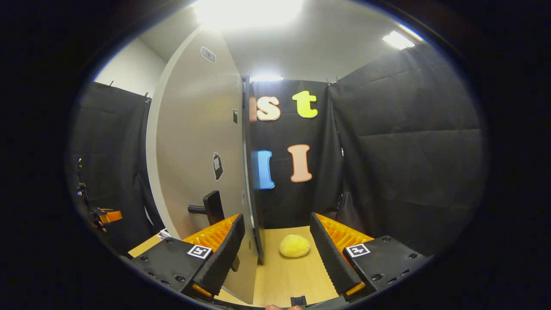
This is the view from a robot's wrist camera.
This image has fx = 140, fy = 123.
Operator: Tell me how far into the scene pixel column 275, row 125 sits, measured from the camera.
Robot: about 962 millimeters
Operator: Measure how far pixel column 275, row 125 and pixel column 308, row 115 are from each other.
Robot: about 284 millimeters
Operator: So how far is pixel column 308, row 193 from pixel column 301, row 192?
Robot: about 56 millimeters
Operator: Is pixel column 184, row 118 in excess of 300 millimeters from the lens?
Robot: no
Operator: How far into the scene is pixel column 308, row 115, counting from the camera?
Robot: about 1010 millimeters
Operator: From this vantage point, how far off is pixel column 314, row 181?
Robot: about 1003 millimeters
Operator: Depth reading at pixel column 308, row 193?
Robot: about 994 millimeters
